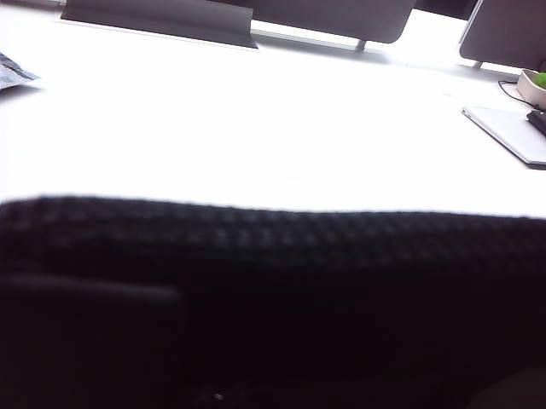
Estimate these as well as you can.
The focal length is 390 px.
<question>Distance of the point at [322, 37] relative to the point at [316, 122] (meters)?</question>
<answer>Straight line: 0.526 meters.</answer>
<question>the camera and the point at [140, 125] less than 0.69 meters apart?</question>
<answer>Yes</answer>
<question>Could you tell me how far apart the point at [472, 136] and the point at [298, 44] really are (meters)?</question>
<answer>Approximately 0.489 meters.</answer>
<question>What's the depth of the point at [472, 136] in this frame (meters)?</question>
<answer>Estimated at 0.732 meters.</answer>
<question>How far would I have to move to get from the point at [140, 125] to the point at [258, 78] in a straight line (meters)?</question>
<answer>About 0.299 meters.</answer>
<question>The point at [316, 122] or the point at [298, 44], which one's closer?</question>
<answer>The point at [316, 122], by the look of it.</answer>
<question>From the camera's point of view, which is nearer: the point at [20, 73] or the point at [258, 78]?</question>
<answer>It looks like the point at [20, 73] is nearer.</answer>
